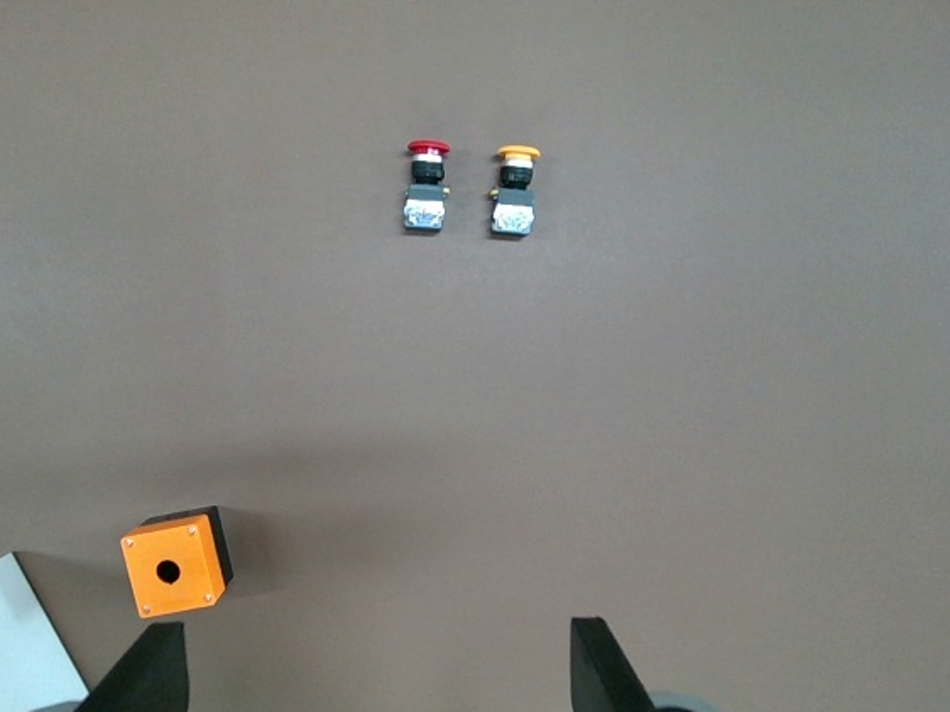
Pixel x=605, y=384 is 0.0 cm above the table.
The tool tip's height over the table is 47.7 cm.
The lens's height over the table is 63.3 cm.
